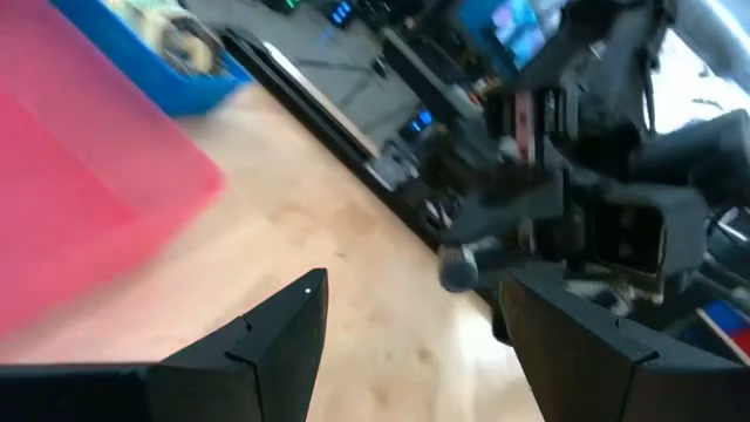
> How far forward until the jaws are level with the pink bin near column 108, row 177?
Still 6.1 in.
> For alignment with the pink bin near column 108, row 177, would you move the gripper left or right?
Going by the photo, left.
